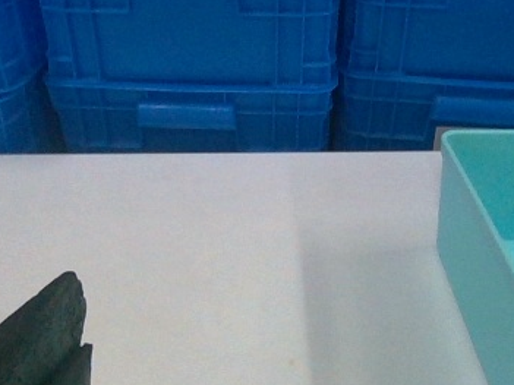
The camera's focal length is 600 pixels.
Q: Left/right offset of the blue box @ (x=483, y=221) with respect to the end effector?
A: right 112 millimeters
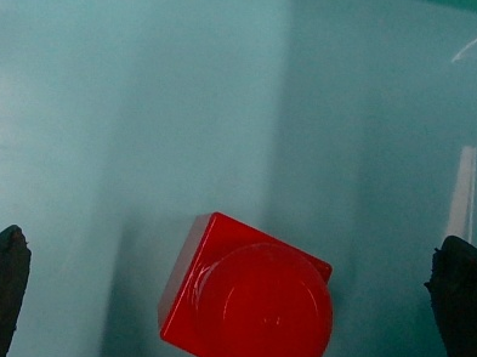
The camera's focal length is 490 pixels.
Q: Left/right offset of the large light turquoise plastic tub @ (x=90, y=86) with respect to the end effector?
A: left 37 millimeters
